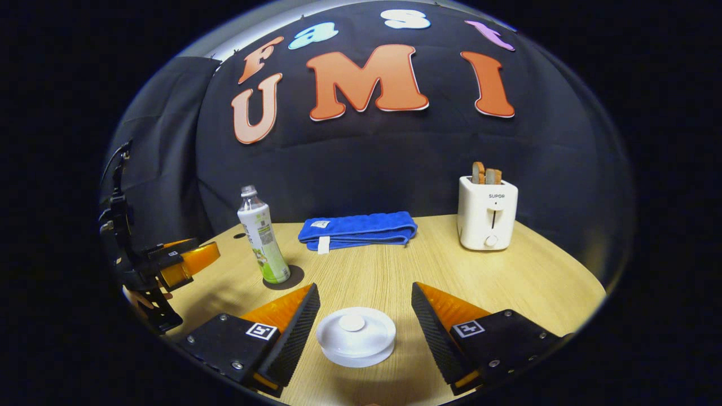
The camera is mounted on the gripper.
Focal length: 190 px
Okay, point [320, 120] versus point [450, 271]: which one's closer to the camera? point [450, 271]
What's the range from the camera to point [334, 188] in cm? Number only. 63.0
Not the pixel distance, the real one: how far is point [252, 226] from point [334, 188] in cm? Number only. 38.7
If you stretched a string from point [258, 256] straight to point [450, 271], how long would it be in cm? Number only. 37.8
